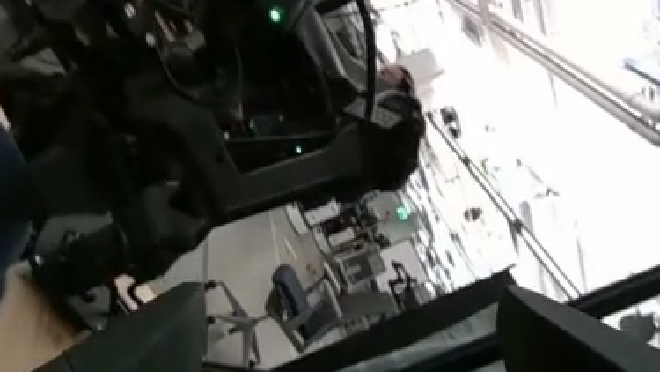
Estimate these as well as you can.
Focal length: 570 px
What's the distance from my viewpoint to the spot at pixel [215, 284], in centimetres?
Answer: 361.0 centimetres.
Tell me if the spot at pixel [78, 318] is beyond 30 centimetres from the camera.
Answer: Yes.
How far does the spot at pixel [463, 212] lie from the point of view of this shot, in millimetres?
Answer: 4840 millimetres.
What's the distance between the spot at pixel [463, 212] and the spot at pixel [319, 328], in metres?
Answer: 1.883 metres.
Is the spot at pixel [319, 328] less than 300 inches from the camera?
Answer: Yes.
